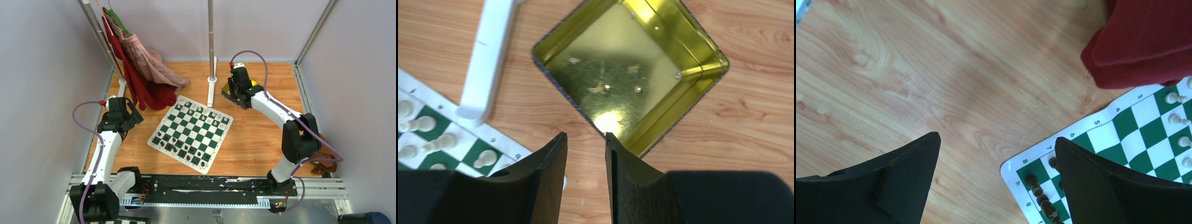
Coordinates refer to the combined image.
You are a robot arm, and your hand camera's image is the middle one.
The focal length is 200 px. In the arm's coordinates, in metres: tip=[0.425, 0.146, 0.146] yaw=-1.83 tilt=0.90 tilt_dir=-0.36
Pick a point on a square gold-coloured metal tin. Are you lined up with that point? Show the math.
Square gold-coloured metal tin: pixel (617, 70)
Where the gripper would land if lowered vertically: (578, 127)
Error right in the picture ≈ 0.052 m
Error up in the picture ≈ 0.078 m
Picture right, in the arm's axes = (cos(yaw), sin(yaw)) = (cos(-1.83), sin(-1.83)) = (-0.256, -0.967)
Picture up, in the arm's axes = (-sin(yaw), cos(yaw)) = (0.967, -0.256)
Move = error right × picture right + error up × picture up = 0.052 × (-0.256, -0.967) + 0.078 × (0.967, -0.256) = (0.062, -0.070) m
Goal = tip + move = (0.425, 0.146) + (0.062, -0.070) = (0.487, 0.076) m
Length of the move = √(0.062² + (-0.070)²) = 0.094 m
Lined up (within 0.02 m)? 0.094 ≥ 0.02, so no
